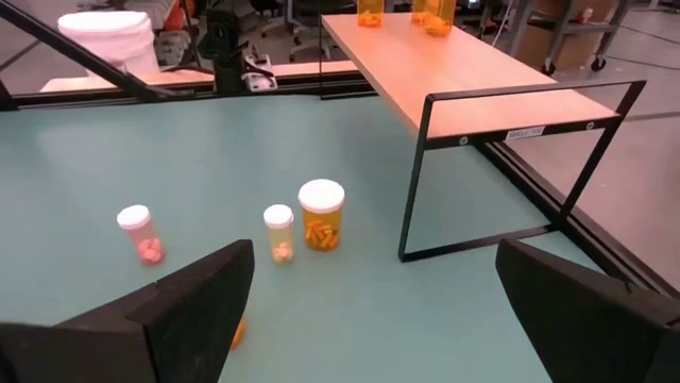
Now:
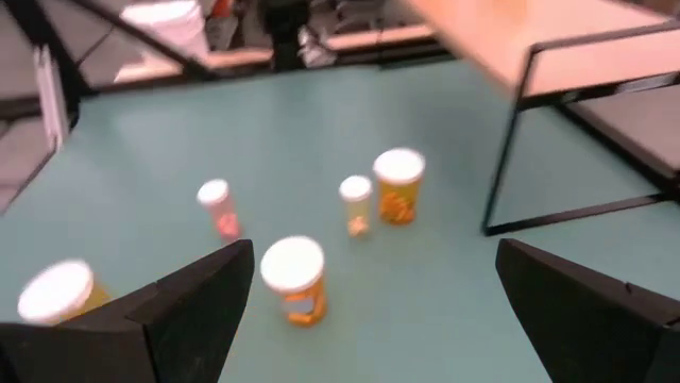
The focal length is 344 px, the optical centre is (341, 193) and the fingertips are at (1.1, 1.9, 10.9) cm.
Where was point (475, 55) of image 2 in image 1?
[389, 97]
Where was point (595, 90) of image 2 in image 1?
[489, 136]
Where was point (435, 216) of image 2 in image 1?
[357, 242]
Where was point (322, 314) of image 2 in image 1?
[240, 341]
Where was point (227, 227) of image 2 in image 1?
[149, 252]
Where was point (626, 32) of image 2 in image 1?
[513, 89]
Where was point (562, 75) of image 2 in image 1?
[458, 121]
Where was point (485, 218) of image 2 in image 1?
[401, 245]
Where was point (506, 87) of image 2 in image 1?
[412, 128]
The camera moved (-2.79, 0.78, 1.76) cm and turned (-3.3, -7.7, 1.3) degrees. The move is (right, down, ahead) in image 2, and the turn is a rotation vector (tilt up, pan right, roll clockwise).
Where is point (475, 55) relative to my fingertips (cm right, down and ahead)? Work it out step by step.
Match in image 1: (389, 97)
Lens distortion: small
Without the rotation = (389, 97) rotated by (3.3, 7.7, -1.3) degrees = (436, 71)
Disparity in x = 436 - 475 = -39 px
Pixels from centre = 436 - 341 = 95 px
Depth = (focal length * move right - pixels from centre * move ahead) / disparity = (344 * (-2.79) - 95 * 1.76) / (-39) = (-959.76 - 167.2) / (-39) = -1126.96 / (-39) = 28.9 cm
Right of the camera = (x - centre x) * depth / focal length = (475 - 341) * 28.9 / 344 = 11.3 cm
Down from the camera = (y - centre y) * depth / focal length = (55 - 193) * 28.9 / 344 = -11.6 cm
Offset = (right, down, depth) - fingertips = (11.3, -11.6, 28.9) - (1.1, 1.9, 10.9) = (10.2, -13.5, 18.0) cm
Between the fingers? no
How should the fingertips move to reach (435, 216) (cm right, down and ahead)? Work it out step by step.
Match in image 1: (357, 242)
Lens distortion: small
Without the rotation = (357, 242) rotated by (3.3, 7.7, -1.3) degrees = (405, 222)
Disparity in x = 405 - 435 = -30 px
Pixels from centre = 405 - 341 = 64 px
Depth = (focal length * move right - pixels from centre * move ahead) / disparity = (344 * (-2.79) - 64 * 1.76) / (-30) = (-959.76 - 112.64) / (-30) = -1072.4 / (-30) = 35.7 cm
Right of the camera = (x - centre x) * depth / focal length = (435 - 341) * 35.7 / 344 = 9.8 cm
Down from the camera = (y - centre y) * depth / focal length = (216 - 193) * 35.7 / 344 = 2.4 cm
Offset = (right, down, depth) - fingertips = (9.8, 2.4, 35.7) - (1.1, 1.9, 10.9) = (8.7, 0.5, 24.8) cm
Between the fingers? no
